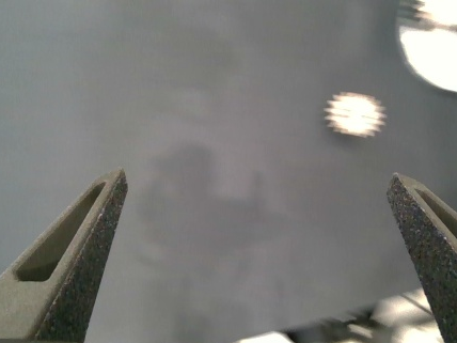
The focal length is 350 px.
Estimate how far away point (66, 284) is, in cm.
7.7
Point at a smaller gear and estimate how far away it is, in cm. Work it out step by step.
Location: (355, 117)
Edges: (351, 135), (358, 94)
Apparent size = sqrt((358 - 351)^2 + (135 - 94)^2) = 42 px
True size: about 4.2 cm
Depth = focal length * true size / apparent size = 350 * 4.2 / 42 = 35.0 cm
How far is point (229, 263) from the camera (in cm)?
39.0
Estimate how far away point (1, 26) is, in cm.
33.0
